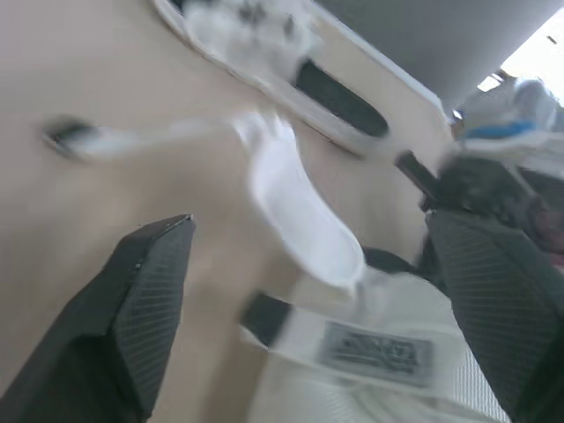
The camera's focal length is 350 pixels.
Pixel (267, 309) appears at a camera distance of 14.4 centimeters.
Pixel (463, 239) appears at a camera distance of 8.5 centimeters.
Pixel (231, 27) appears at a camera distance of 30.4 centimeters.
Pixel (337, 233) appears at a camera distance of 16.4 centimeters.
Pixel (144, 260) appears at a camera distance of 6.9 centimeters.
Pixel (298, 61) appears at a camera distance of 31.6 centimeters.
